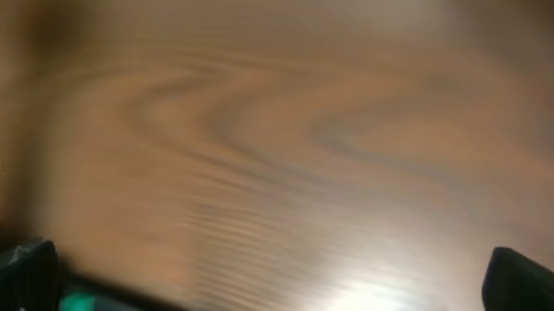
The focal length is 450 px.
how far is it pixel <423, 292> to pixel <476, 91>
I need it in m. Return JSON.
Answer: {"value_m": 0.133}
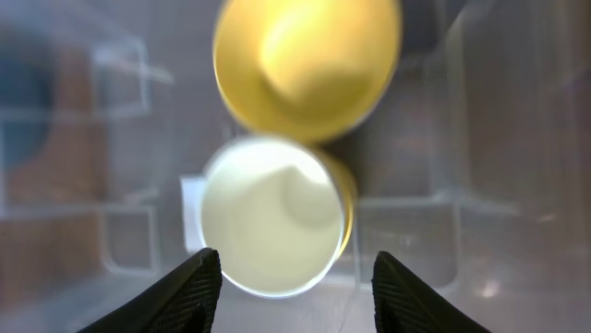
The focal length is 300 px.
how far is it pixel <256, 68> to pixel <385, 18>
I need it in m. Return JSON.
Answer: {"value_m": 0.099}
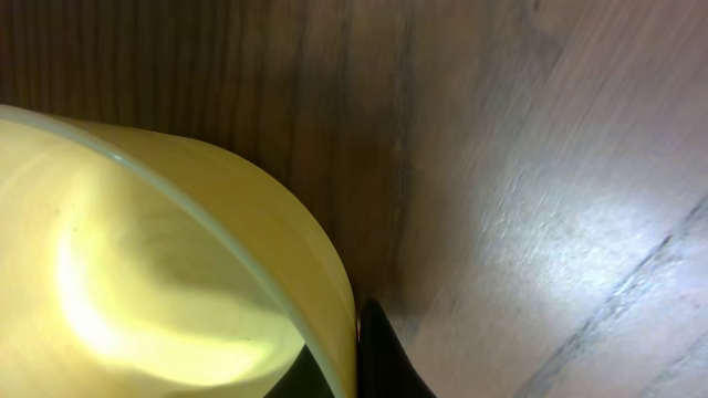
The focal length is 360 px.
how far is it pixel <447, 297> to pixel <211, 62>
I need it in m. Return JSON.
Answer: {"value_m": 0.083}
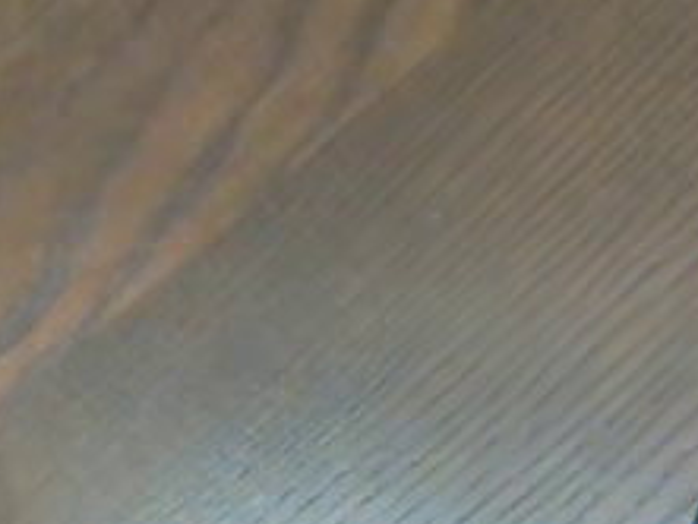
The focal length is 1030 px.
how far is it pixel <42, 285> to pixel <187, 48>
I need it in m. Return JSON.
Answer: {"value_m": 0.086}
